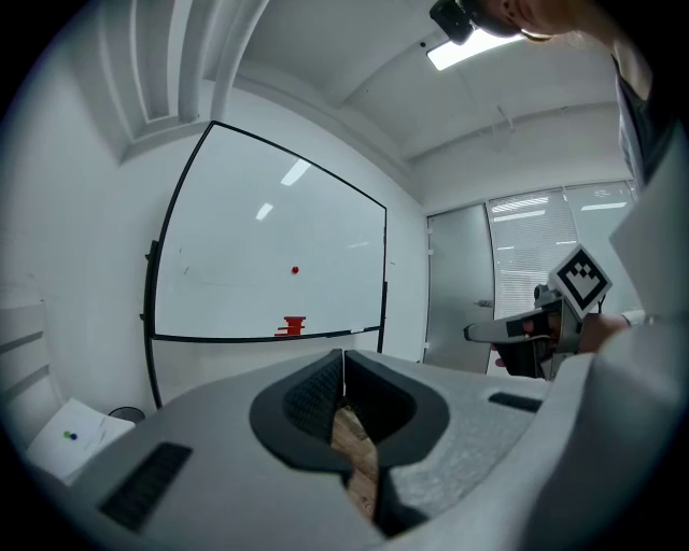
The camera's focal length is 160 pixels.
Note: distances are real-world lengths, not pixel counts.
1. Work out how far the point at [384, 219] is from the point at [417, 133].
approximately 226.7 cm
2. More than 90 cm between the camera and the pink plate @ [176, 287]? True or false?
not in frame
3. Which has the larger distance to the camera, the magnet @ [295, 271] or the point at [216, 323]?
the magnet @ [295, 271]
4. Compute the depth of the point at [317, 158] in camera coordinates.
approximately 114.7 cm
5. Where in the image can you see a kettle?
can't see any kettle
